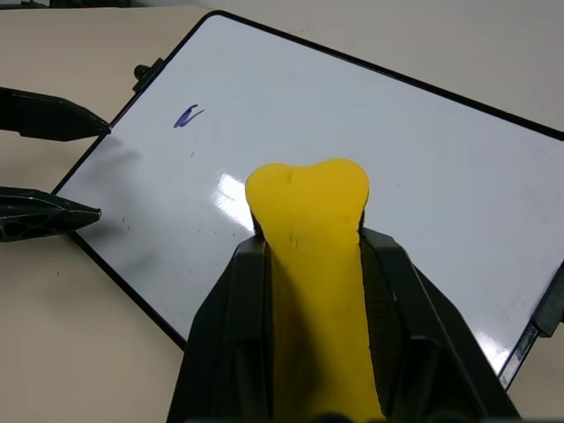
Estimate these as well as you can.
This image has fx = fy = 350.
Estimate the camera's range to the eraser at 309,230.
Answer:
about 9.5 centimeters
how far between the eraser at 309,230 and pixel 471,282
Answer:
about 11.2 centimeters
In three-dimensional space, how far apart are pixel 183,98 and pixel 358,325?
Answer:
about 21.5 centimeters
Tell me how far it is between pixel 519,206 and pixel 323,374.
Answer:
about 14.3 centimeters
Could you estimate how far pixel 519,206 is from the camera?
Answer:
about 17.0 centimeters
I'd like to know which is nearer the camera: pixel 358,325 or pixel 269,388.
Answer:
pixel 269,388
